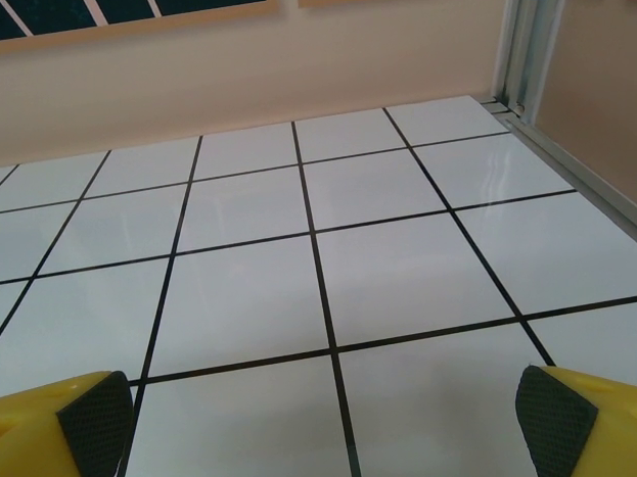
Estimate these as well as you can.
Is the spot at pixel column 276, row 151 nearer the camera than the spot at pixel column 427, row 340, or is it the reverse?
The spot at pixel column 427, row 340.

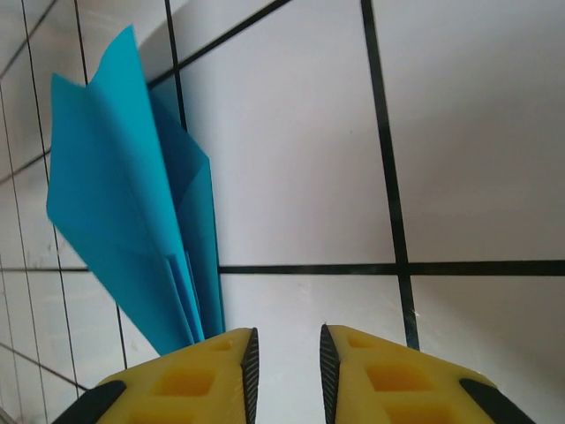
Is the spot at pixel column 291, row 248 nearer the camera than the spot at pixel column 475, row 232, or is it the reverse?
The spot at pixel column 475, row 232.

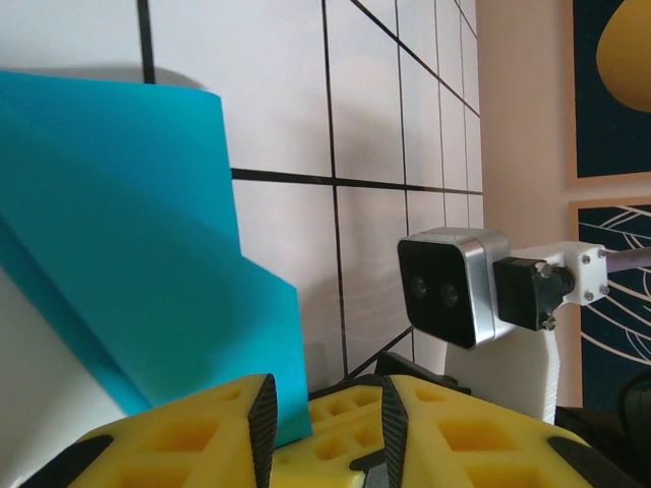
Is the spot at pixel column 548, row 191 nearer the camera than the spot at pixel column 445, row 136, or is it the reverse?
The spot at pixel column 445, row 136.

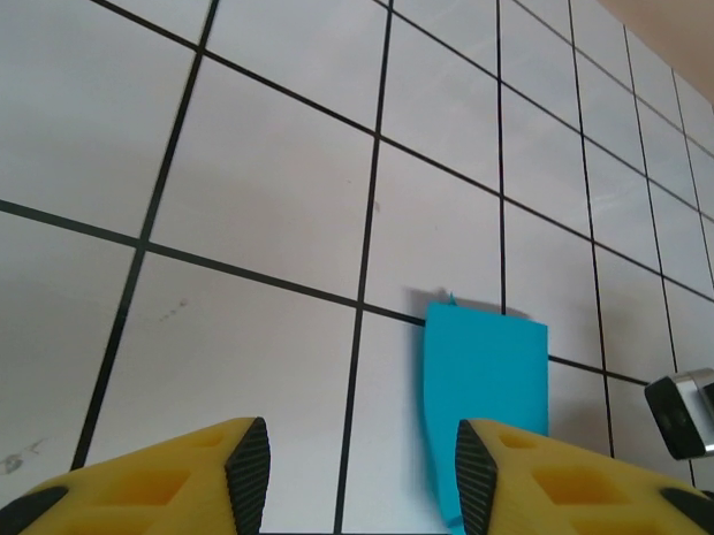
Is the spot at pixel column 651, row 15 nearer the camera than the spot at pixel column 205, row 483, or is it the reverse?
The spot at pixel column 205, row 483.

